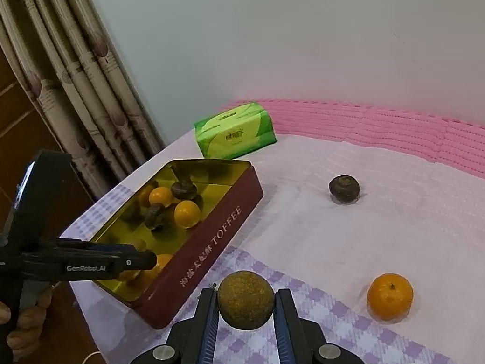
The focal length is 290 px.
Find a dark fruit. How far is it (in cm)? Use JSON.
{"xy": [245, 293], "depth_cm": 11.3}
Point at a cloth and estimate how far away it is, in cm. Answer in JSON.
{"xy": [452, 213], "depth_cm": 25.6}
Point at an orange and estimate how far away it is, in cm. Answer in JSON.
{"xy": [390, 293], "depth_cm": 20.0}
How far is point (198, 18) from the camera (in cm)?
60.9
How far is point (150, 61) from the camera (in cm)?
90.0
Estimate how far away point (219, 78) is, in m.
0.738
